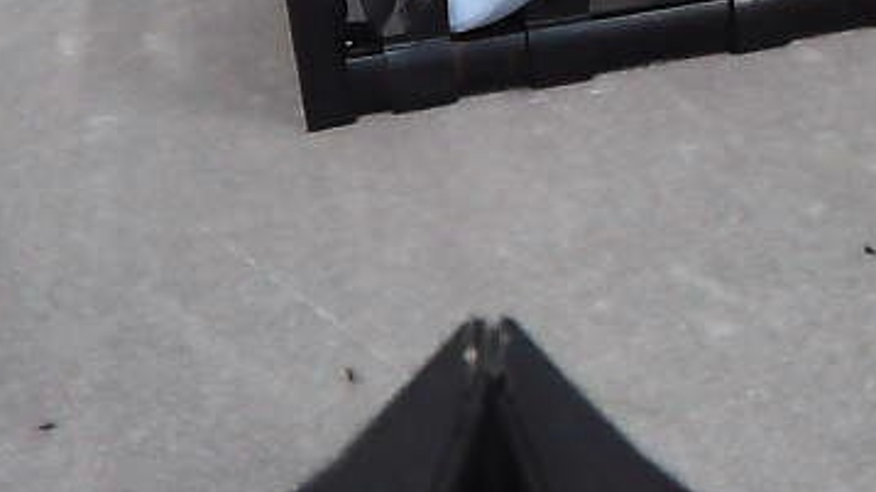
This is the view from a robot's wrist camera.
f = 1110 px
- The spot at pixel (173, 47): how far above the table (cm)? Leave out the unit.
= 0
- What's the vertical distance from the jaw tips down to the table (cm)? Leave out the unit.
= 11
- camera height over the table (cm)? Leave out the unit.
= 21
